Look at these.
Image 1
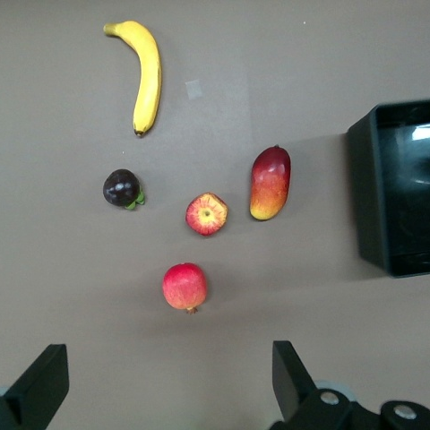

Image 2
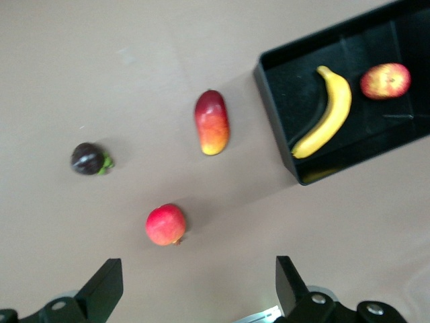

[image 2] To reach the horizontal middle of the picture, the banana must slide left.
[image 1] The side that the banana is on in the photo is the left.
